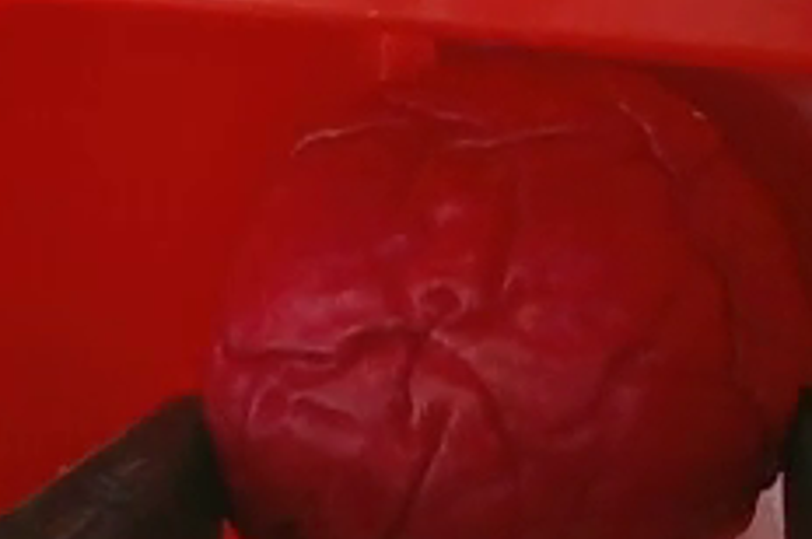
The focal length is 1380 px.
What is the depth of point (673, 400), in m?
0.122
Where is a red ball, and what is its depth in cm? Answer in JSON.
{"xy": [505, 372], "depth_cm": 11.8}
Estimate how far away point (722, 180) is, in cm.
13.3
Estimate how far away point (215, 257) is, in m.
0.163
